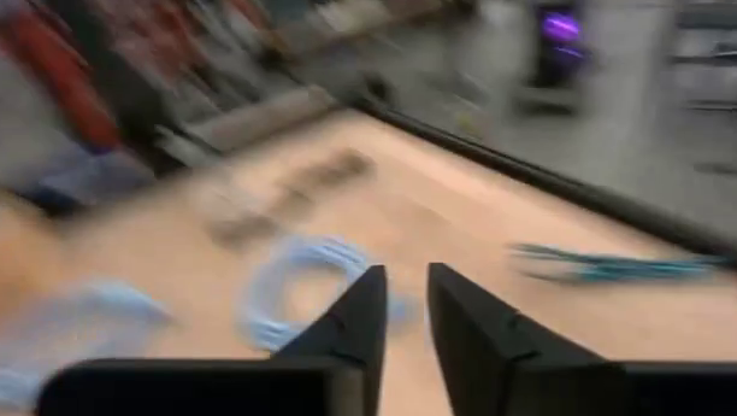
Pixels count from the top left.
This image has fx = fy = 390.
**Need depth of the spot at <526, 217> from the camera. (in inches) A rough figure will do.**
16 in.

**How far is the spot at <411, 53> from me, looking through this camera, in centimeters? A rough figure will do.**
415 cm.

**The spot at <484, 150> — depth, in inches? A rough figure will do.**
20 in.

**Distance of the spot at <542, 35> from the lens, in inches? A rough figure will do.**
94 in.

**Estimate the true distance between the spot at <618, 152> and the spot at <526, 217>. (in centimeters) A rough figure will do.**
199 cm.

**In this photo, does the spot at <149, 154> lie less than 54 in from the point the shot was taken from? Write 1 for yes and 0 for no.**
1

